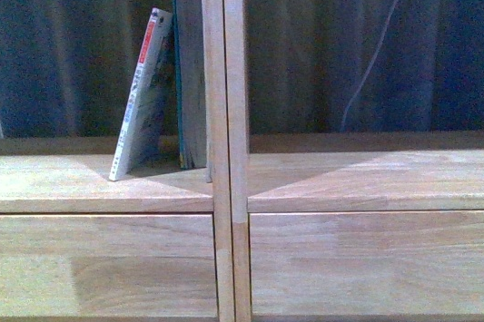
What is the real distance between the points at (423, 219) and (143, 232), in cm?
31.3
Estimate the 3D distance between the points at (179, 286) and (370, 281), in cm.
22.3
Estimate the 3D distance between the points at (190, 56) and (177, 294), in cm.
29.2
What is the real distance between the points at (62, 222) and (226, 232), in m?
0.189
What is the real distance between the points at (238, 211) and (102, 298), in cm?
19.1
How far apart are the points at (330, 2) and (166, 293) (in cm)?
64.3
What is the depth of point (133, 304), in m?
0.407
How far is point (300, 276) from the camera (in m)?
0.421
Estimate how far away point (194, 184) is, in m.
0.425
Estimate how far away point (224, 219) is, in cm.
39.6
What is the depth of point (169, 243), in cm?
39.9
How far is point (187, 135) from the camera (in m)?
0.471
